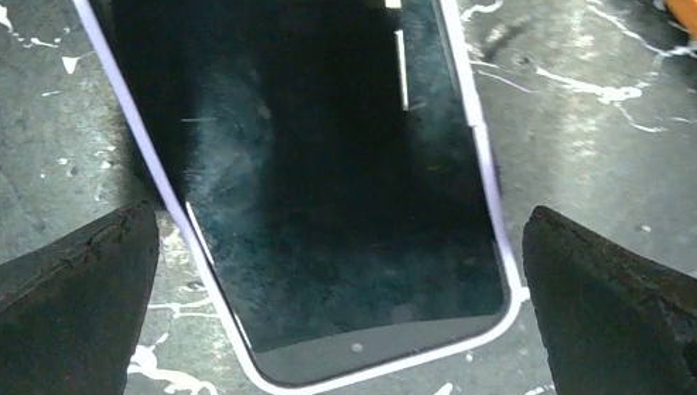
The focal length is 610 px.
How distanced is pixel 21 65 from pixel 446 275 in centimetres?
11.4

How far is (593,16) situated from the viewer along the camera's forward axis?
0.14 m

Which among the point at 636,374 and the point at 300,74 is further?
the point at 300,74

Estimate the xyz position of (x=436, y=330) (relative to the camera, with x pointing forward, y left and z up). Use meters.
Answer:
(0.164, -0.023, -0.035)

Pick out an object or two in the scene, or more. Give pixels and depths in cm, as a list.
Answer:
- phone (296, 85): 13.3 cm
- thin pale lilac case (461, 85): 13.6 cm

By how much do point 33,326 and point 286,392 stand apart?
0.09 m

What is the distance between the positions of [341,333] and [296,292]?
1.8 centimetres

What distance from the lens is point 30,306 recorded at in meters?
0.09

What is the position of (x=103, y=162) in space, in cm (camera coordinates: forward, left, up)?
(15.0, 6.0, 0.9)

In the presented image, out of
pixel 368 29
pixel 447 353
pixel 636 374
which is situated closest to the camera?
pixel 636 374

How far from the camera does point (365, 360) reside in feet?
0.55

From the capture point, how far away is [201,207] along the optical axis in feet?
0.47

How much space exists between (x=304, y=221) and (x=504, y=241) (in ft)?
0.16

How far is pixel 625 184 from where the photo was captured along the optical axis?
0.528ft

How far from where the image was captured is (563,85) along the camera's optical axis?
148 millimetres

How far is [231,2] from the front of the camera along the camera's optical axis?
0.12 m

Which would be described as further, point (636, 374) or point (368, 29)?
point (368, 29)

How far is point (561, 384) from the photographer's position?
0.13m
